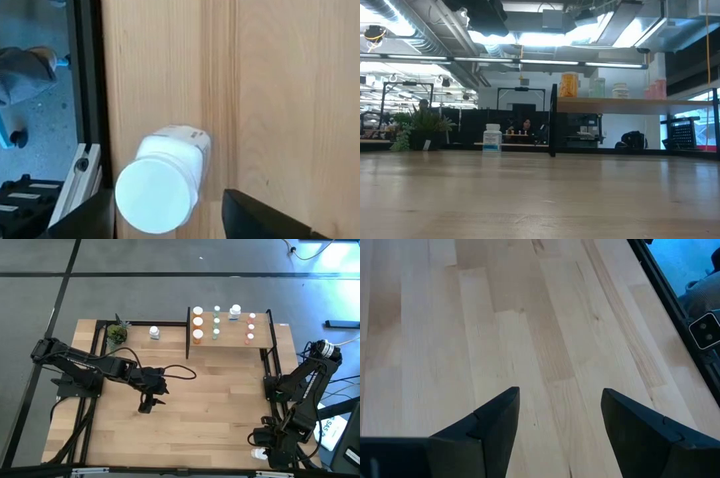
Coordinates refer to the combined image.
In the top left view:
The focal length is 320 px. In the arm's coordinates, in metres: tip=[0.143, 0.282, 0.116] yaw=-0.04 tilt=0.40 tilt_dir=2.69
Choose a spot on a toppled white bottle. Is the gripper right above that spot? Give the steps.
Toppled white bottle: pixel (160, 176)
Going straight down, the gripper lands at: (226, 140)
Gap right in the image ~ -0.020 m
Gap up in the image ~ -0.005 m
Image right, in the arm's axes = (cos(yaw), sin(yaw)) = (cos(-0.04), sin(-0.04)) = (0.999, -0.040)
Image up, in the arm's axes = (-sin(yaw), cos(yaw)) = (0.040, 0.999)
Move = gap right * image right + gap up * image up = -0.020 * (0.999, -0.040) + (-0.005) * (0.040, 0.999) = (-0.020, -0.004) m
New position = tip + move = (0.143, 0.282) + (-0.020, -0.004) = (0.123, 0.278) m
Distance to move = sqrt((-0.020)**2 + (-0.004)**2) = 0.02040 m
Lined up (within 0.02 m)? 0.02040 >= 0.02, so no
